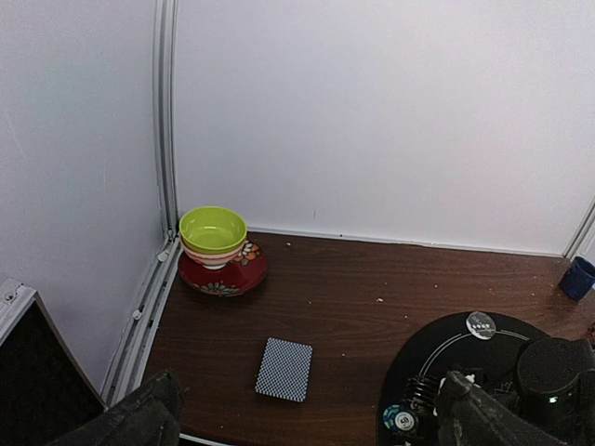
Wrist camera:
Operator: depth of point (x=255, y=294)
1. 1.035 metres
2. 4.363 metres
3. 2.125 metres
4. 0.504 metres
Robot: 4. 0.504 metres
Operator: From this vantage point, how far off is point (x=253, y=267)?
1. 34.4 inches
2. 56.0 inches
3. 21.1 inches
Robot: 3. 21.1 inches
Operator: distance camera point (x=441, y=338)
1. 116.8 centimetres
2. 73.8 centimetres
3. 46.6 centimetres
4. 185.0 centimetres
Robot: 3. 46.6 centimetres
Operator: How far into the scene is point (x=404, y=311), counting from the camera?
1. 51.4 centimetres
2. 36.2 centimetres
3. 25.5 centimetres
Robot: 1. 51.4 centimetres
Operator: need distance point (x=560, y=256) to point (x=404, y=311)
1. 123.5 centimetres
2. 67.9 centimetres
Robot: 2. 67.9 centimetres
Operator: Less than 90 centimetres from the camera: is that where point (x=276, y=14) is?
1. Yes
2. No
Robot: 1. Yes
